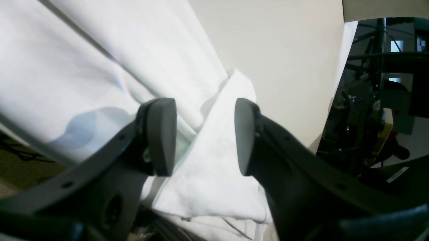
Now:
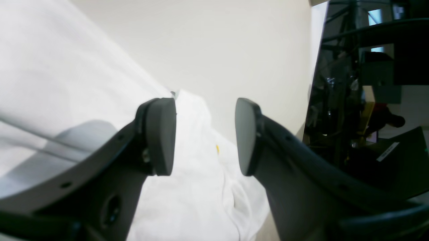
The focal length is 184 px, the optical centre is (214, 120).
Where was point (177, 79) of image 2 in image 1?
[220, 59]
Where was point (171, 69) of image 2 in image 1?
[217, 48]
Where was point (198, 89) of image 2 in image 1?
[236, 72]
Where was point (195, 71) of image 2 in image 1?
[235, 55]
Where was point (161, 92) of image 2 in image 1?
[206, 68]
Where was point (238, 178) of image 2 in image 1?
hidden
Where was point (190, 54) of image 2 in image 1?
[233, 38]
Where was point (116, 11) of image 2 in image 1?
out of view
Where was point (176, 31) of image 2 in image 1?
[225, 14]
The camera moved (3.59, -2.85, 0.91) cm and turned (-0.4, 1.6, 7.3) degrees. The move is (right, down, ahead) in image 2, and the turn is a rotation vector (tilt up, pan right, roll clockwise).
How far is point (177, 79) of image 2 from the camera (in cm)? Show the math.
Match in image 1: (220, 59)
Lens distortion: small
Corrected for the turn = (220, 59) rotated by (0.4, -1.6, -7.3) degrees = (207, 58)
Disparity in x = 207 - 177 = 30 px
Pixels from centre = 207 - 214 = -7 px
Depth = (focal length * move right - pixels from centre * move ahead) / disparity = (184 * 3.59 - (-7) * 0.91) / 30 = (660.56 - (-6.37)) / 30 = 666.93 / 30 = 22.2 cm
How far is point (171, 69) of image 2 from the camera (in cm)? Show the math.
Match in image 1: (217, 48)
Lens distortion: small
Corrected for the turn = (217, 48) rotated by (0.4, -1.6, -7.3) degrees = (203, 47)
Disparity in x = 203 - 171 = 32 px
Pixels from centre = 203 - 214 = -11 px
Depth = (focal length * move right - pixels from centre * move ahead) / disparity = (184 * 3.59 - (-11) * 0.91) / 32 = (660.56 - (-10.01)) / 32 = 670.57 / 32 = 21.0 cm
